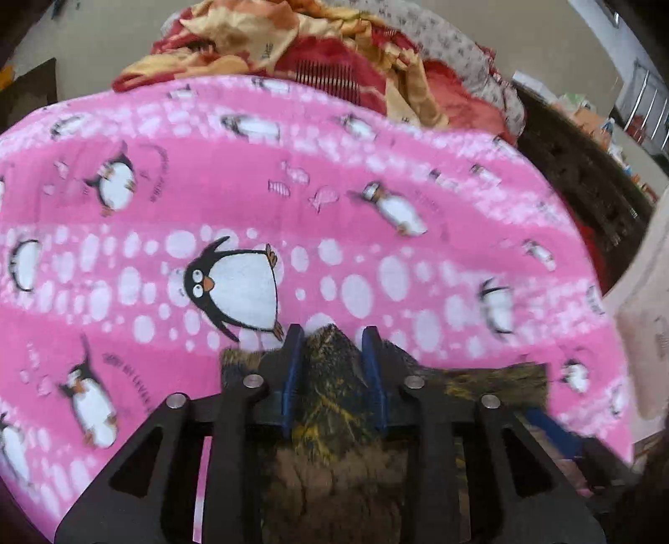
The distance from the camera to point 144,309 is 9.8 cm.
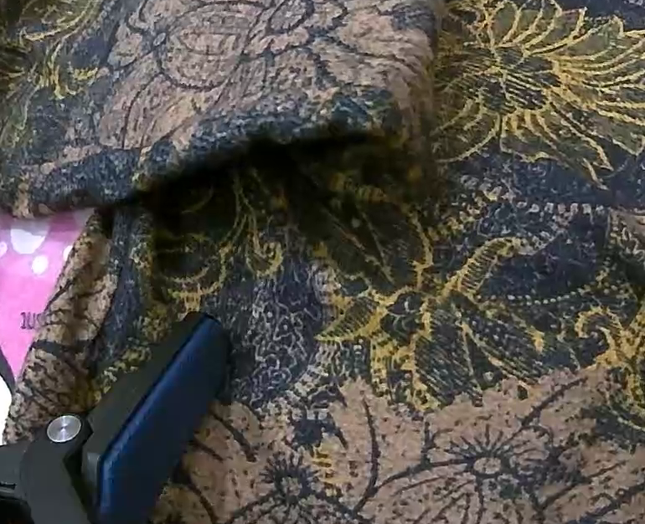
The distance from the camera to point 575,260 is 10.7 cm.
